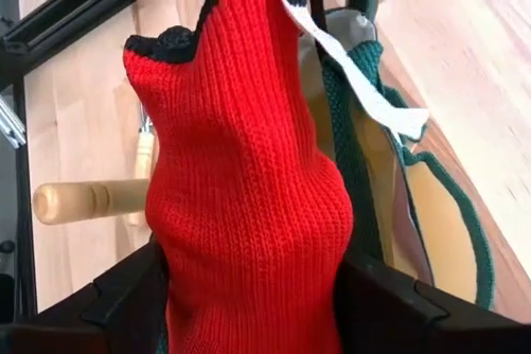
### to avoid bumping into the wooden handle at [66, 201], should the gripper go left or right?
right

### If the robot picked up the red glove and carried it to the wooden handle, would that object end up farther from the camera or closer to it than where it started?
farther

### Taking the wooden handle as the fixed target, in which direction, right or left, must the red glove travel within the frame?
left

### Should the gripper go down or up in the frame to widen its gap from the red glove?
down

